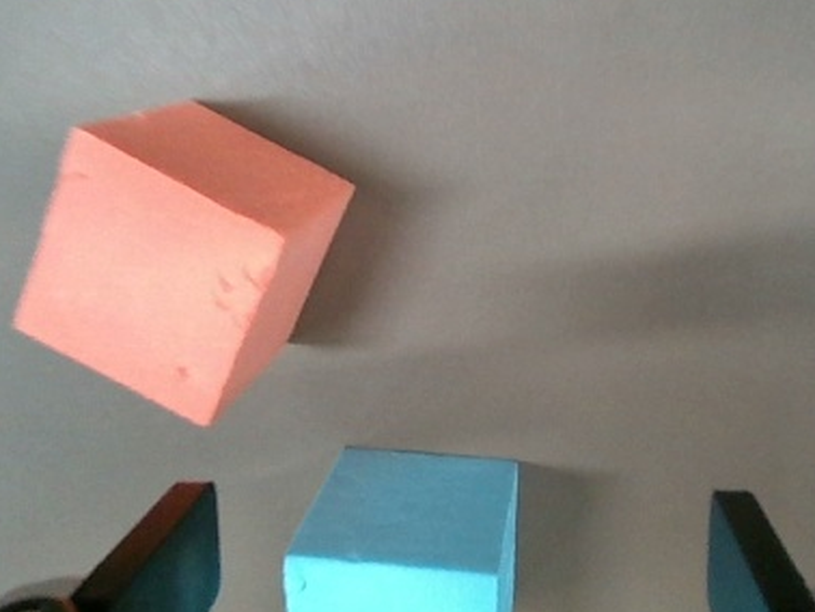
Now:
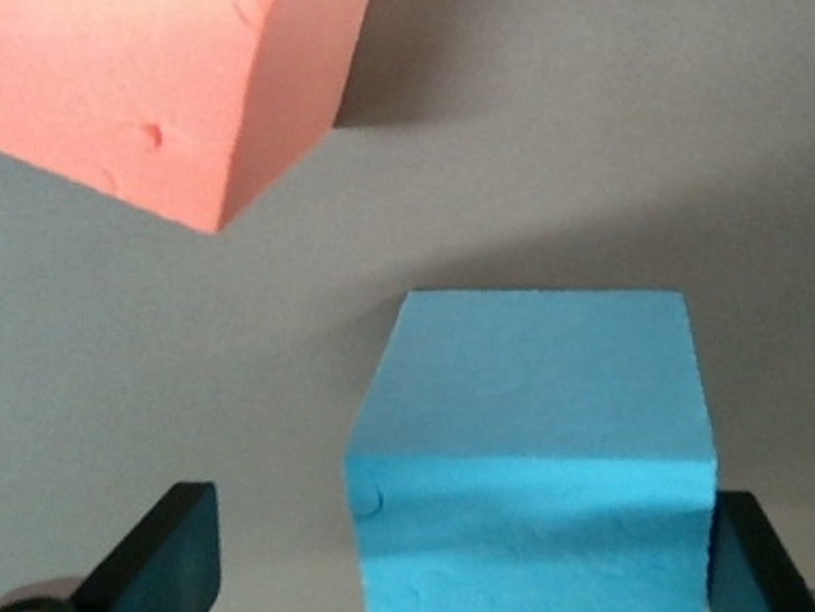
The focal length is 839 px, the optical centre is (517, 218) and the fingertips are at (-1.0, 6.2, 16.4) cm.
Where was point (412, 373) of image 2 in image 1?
[335, 506]
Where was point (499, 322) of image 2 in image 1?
[395, 474]
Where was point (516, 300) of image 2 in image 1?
[409, 460]
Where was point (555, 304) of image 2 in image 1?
[433, 466]
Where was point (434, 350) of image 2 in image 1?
[351, 491]
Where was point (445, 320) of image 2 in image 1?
[362, 470]
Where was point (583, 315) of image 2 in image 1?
[449, 475]
